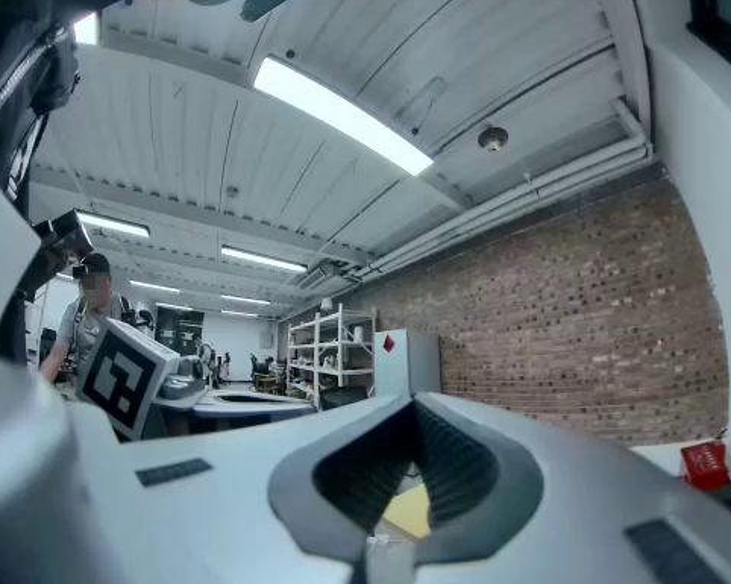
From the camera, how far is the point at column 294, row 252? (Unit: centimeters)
363.2cm
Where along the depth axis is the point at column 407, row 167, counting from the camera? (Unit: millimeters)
1426mm
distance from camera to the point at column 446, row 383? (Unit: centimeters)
232.0cm
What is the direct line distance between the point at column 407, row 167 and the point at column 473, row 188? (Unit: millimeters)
1025mm
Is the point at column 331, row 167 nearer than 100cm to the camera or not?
no
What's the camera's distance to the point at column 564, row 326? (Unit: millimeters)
1393mm
